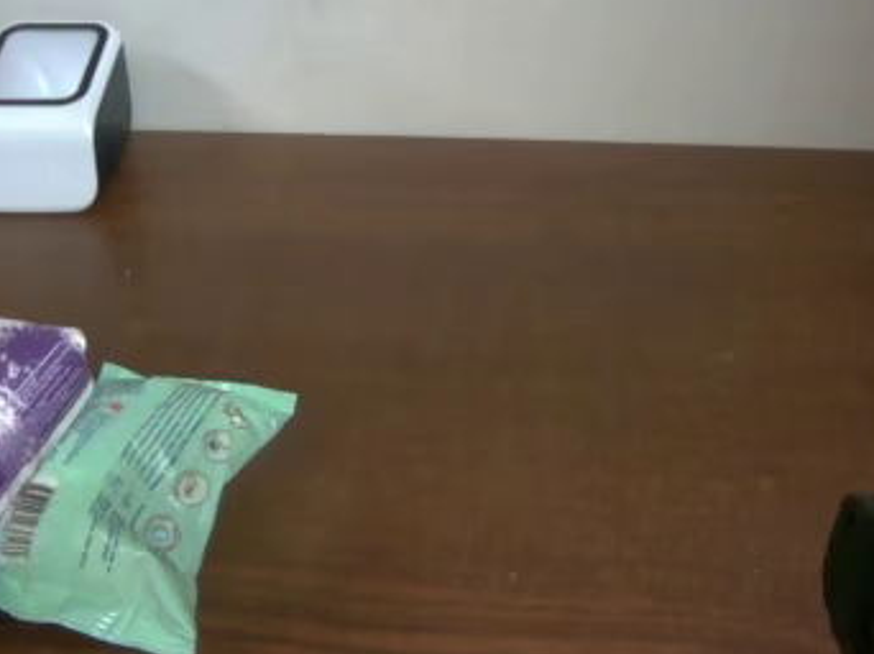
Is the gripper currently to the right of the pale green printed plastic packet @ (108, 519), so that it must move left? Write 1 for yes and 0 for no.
1
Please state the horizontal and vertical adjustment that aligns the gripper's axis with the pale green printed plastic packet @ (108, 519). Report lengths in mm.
Move 92 mm left and 119 mm down.
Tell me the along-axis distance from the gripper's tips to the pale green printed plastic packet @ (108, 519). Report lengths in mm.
It's 126 mm.
